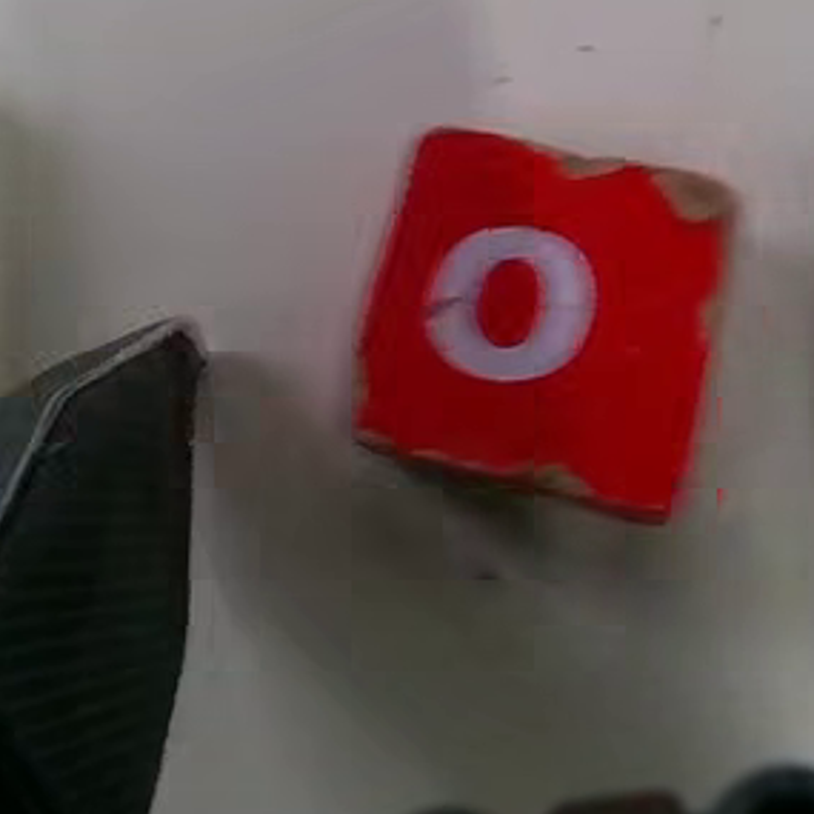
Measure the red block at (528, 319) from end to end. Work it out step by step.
Real span ~ 2.9 cm
Edges: (372, 290), (706, 353)
Apparent span = sqrt((706 - 372)**2 + (353 - 290)**2) = 340 px
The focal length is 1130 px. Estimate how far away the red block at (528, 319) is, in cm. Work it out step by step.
Distance from the camera = focal length * real span / apparent span = 1130 * 2.9 / 340 = 9.6 cm
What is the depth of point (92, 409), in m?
0.081
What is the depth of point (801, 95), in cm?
11.2
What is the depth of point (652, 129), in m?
0.113
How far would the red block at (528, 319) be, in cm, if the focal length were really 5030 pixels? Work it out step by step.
Distance from the camera = focal length * real span / apparent span = 5030 * 2.9 / 340 = 42.9 cm
